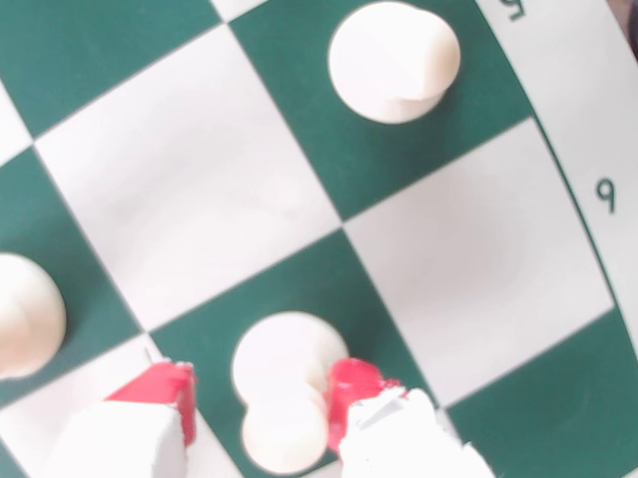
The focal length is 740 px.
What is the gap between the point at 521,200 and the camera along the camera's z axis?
0.119 meters

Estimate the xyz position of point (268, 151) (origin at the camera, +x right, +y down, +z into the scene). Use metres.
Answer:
(-0.008, -0.014, 0.117)

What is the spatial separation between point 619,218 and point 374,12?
0.057m

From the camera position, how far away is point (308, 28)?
0.113 m

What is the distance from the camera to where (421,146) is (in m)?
0.117

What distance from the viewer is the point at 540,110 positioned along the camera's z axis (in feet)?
0.383

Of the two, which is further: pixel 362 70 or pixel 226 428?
pixel 226 428

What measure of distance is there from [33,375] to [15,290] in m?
0.021

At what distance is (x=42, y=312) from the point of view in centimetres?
11.4

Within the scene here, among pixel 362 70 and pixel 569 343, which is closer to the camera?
pixel 362 70

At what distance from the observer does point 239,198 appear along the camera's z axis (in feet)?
0.387

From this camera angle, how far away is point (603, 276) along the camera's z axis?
0.402 feet

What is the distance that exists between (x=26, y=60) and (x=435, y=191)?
0.071 m

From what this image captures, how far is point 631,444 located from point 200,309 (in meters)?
0.088

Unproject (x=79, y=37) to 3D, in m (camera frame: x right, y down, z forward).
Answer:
(-0.039, -0.033, 0.112)

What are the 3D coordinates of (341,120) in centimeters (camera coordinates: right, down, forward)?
(0.4, -1.9, 11.6)

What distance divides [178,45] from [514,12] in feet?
0.182

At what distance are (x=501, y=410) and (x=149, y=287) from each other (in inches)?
2.59

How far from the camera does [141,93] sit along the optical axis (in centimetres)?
11.4

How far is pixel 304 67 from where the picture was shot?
0.114 meters
